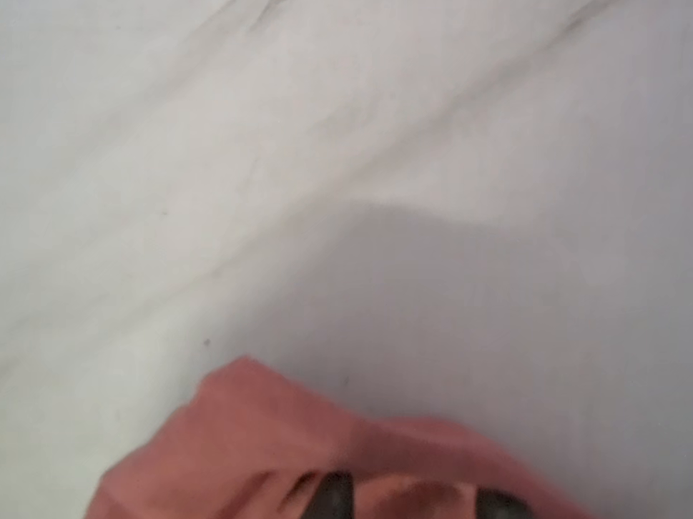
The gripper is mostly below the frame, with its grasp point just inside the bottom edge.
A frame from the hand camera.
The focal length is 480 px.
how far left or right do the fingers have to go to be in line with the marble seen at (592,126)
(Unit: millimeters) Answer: 36 mm right
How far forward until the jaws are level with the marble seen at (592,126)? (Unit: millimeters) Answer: about 33 mm
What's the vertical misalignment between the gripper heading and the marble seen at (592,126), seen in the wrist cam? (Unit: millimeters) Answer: 61 mm up
